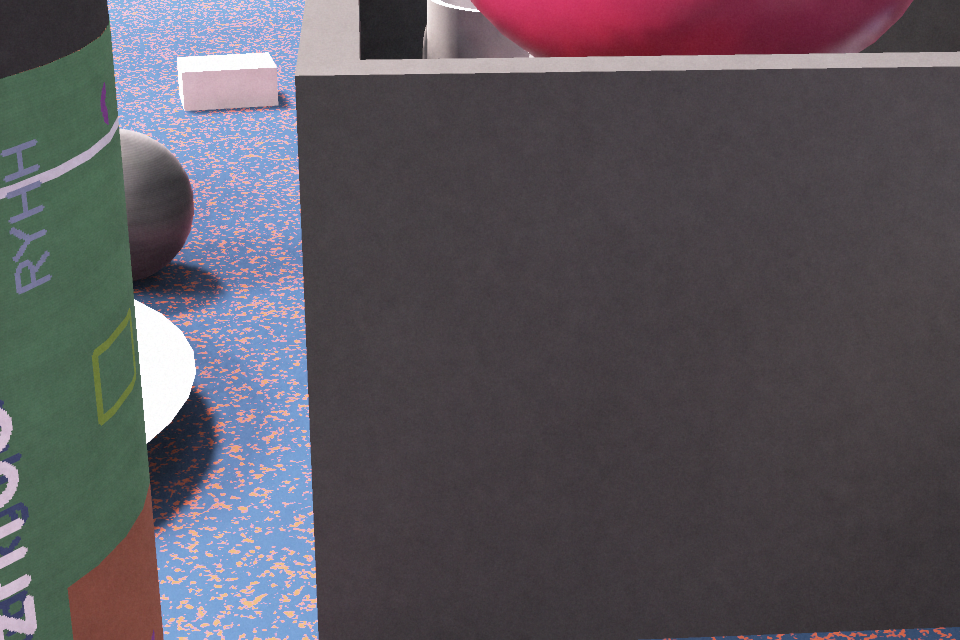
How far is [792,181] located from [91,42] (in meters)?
0.159

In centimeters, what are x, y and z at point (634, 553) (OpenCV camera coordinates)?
(3.1, 4.7, 31.9)

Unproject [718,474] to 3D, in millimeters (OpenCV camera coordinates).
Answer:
(47, 31, 313)

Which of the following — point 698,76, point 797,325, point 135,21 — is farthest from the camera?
point 135,21

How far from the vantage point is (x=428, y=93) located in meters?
0.279

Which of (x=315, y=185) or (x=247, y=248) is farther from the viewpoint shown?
(x=247, y=248)

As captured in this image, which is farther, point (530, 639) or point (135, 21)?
point (135, 21)

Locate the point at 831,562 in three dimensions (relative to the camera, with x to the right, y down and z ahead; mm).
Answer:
(72, 50, 323)

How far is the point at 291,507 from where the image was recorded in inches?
14.85

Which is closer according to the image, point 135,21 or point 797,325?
point 797,325

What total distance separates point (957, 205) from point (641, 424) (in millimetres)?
72

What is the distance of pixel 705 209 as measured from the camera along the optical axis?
0.955 ft

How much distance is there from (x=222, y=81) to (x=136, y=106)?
1.67 inches

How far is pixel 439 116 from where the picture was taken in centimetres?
28.1

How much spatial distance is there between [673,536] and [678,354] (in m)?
0.040

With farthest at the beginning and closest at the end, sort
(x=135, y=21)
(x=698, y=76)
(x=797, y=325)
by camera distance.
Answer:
(x=135, y=21), (x=797, y=325), (x=698, y=76)

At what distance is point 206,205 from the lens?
586 mm

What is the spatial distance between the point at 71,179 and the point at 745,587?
0.200 metres

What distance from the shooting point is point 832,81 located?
0.284 metres

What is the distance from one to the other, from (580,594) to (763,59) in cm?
11.3

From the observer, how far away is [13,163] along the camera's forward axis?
15.4 centimetres

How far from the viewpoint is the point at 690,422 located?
30.8cm

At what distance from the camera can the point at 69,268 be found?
16.4 cm
